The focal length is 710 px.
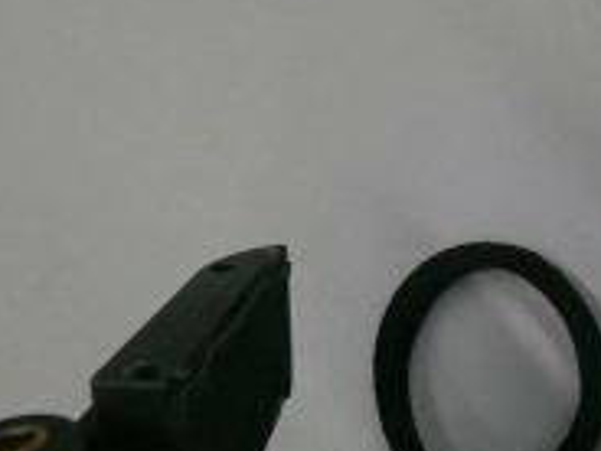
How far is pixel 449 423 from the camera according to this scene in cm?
12.7

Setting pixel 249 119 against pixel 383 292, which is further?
pixel 249 119

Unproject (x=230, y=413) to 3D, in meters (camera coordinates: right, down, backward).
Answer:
(-0.007, 0.019, -0.076)

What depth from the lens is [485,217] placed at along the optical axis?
0.138m

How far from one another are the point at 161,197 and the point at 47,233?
29mm

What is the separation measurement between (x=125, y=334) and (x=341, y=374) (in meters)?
0.050

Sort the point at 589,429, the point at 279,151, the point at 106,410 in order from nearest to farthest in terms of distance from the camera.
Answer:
1. the point at 106,410
2. the point at 589,429
3. the point at 279,151

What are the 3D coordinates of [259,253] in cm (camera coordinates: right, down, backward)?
(-0.5, 0.4, -9.5)

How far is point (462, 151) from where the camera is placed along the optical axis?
14.5 cm

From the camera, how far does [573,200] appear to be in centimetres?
13.2

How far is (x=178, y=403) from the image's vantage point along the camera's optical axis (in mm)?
66

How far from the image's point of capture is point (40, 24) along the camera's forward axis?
20.5cm

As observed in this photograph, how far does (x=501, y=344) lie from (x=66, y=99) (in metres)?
0.125

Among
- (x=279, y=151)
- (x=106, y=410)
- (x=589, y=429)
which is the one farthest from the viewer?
(x=279, y=151)

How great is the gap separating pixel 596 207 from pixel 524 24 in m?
0.046

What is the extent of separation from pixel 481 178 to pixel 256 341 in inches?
2.92

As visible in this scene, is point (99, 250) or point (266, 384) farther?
point (99, 250)

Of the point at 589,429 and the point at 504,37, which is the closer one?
the point at 589,429

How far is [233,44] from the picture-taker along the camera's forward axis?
0.178m

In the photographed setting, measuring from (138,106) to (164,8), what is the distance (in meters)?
0.028

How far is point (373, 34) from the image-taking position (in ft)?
0.536

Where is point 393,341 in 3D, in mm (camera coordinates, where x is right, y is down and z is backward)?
(18, 22, -134)

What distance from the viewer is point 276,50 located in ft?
0.566
